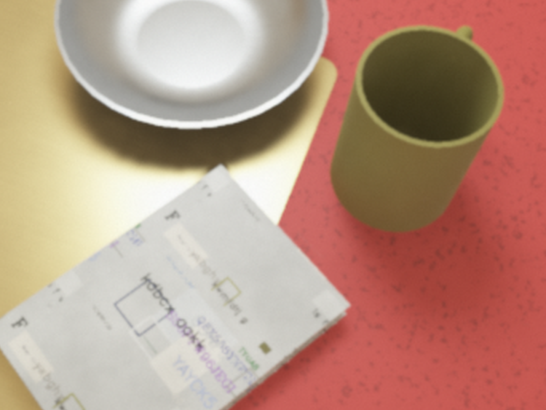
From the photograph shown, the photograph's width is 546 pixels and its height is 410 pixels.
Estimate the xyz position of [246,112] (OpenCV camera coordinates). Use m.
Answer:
(-0.018, -0.062, 0.592)

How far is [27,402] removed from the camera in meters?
0.52

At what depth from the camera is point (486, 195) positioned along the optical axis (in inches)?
24.10

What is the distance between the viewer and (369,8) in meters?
0.68

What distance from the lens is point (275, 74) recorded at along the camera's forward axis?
0.62 m

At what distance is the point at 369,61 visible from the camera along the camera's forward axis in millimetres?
533

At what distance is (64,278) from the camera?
0.54 meters

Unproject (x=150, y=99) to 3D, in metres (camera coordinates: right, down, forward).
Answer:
(-0.086, -0.074, 0.614)

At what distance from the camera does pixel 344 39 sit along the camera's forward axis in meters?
0.66

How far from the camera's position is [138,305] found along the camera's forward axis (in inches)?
21.20

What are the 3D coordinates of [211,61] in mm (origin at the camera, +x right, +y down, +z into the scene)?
(-44, -104, 638)

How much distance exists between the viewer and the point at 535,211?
2.000 feet
